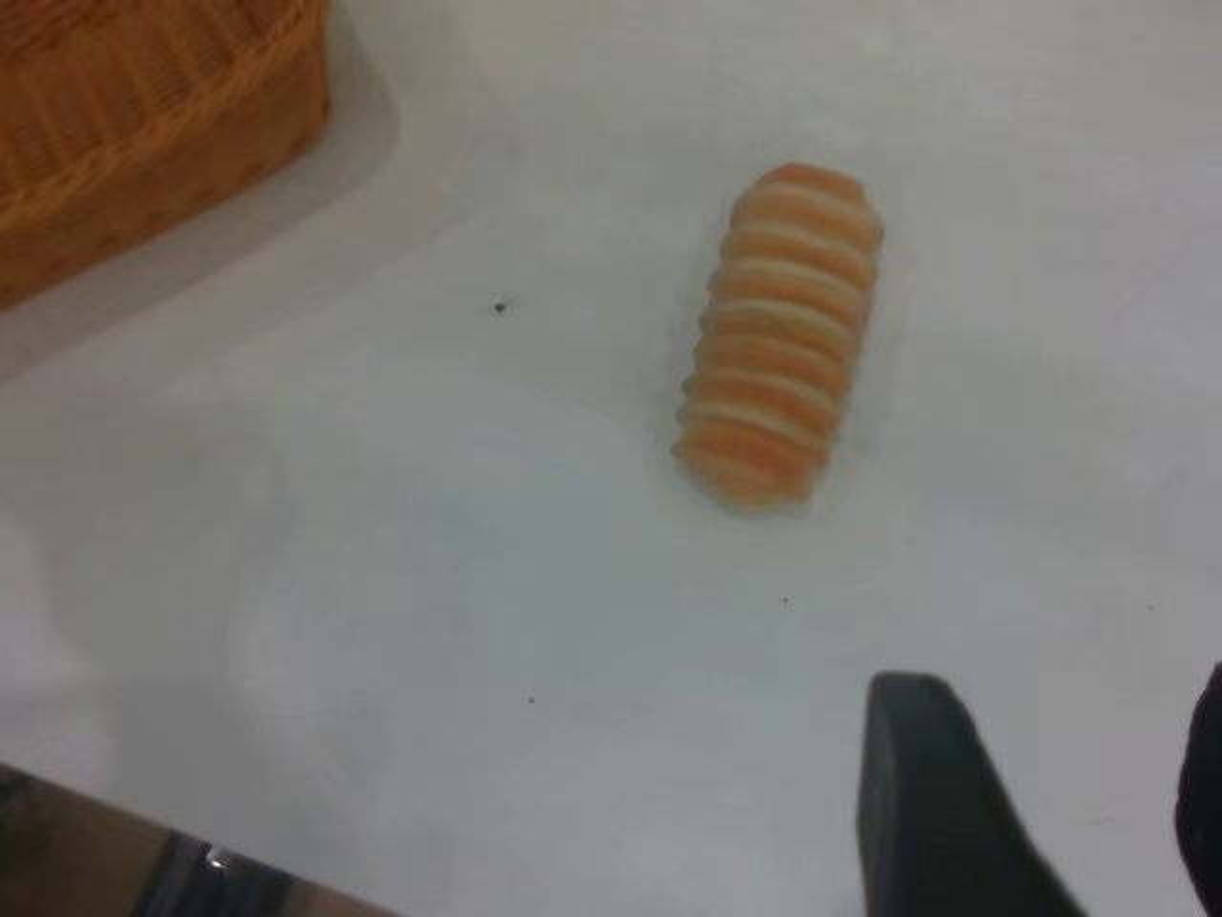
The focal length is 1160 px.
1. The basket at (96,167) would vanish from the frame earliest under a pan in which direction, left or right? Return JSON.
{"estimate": "right"}
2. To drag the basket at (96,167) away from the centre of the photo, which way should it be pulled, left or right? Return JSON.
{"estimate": "left"}
